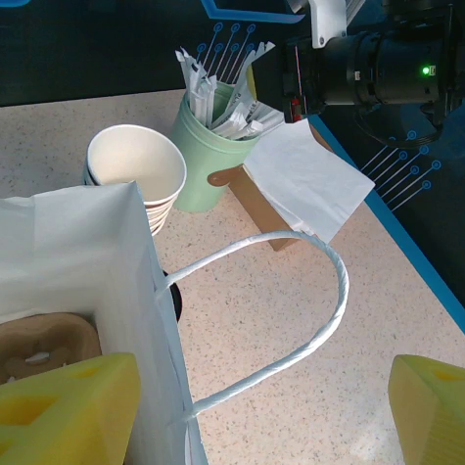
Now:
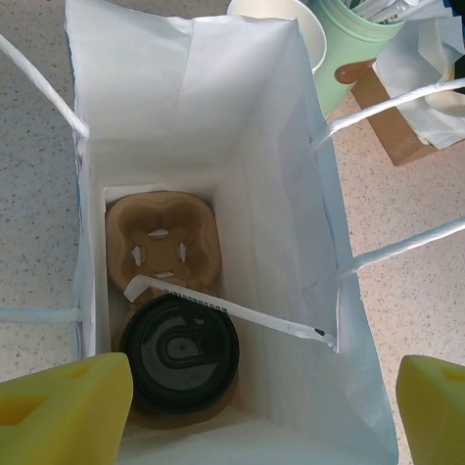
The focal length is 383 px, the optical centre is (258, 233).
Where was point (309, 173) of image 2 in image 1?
[157, 316]
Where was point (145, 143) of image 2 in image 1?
[6, 283]
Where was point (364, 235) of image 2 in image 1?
[253, 322]
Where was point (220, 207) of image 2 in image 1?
[101, 323]
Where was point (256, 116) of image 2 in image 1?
[117, 250]
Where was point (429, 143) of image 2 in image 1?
[301, 231]
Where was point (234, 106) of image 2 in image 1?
[93, 245]
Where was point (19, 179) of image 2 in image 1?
out of view
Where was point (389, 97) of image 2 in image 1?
[260, 193]
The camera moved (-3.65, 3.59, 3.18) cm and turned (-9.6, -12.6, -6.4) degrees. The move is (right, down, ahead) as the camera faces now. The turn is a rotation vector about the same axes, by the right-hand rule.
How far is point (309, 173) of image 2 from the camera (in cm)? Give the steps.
Same point in image 1: (157, 316)
Lens distortion: small
Corrected for the turn = (157, 316) rotated by (9.6, 12.6, 6.4) degrees = (240, 242)
Disparity in x = 240 - 309 = -69 px
Pixels from centre = 240 - 258 = -18 px
Depth = (focal length * move right - pixels from centre * move ahead) / disparity = (383 * (-3.65) - (-18) * 3.18) / (-69) = (-1397.95 - (-57.24)) / (-69) = -1340.71 / (-69) = 19.4 cm
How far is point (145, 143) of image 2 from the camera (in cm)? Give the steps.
Same point in image 1: (6, 283)
Lens distortion: small
Corrected for the turn = (6, 283) rotated by (9.6, 12.6, 6.4) degrees = (113, 196)
Disparity in y = 196 - 143 = 53 px
Pixels from centre = 196 - 233 = -37 px
Depth = (focal length * move down - pixels from centre * move ahead) / disparity = (383 * 3.59 - (-37) * 3.18) / 53 = (1374.97 - (-117.66)) / 53 = 1492.63 / 53 = 28.2 cm
